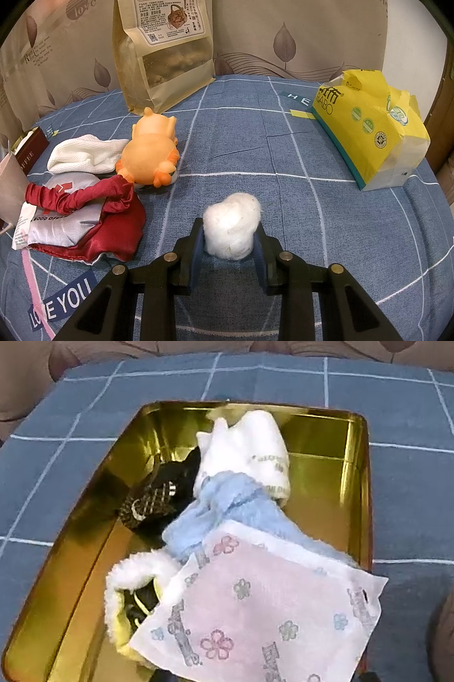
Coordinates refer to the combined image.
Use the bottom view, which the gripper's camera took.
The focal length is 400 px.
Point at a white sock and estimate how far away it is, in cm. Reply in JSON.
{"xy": [252, 454], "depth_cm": 26.1}
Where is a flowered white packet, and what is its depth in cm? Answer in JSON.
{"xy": [265, 630], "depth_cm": 17.3}
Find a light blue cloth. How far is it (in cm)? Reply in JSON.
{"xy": [220, 513], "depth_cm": 22.1}
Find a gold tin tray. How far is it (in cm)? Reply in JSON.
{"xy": [76, 578], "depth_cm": 23.7}
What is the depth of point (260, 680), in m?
0.168
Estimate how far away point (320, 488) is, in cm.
29.4
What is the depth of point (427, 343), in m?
0.392
